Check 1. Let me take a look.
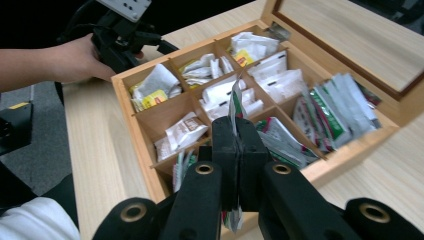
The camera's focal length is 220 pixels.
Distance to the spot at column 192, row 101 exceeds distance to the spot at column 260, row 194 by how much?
18.6 cm
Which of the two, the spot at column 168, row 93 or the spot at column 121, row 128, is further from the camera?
the spot at column 121, row 128
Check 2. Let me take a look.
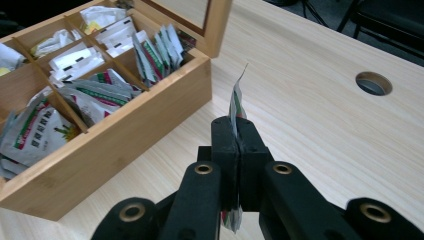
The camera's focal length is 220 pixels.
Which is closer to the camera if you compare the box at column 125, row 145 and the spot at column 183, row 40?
the box at column 125, row 145
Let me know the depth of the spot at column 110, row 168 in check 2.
23.7 cm
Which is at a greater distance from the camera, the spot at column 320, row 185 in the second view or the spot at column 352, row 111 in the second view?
the spot at column 352, row 111 in the second view
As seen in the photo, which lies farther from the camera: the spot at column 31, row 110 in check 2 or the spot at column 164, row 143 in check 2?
the spot at column 164, row 143 in check 2
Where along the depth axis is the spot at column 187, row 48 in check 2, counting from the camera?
25.9 cm
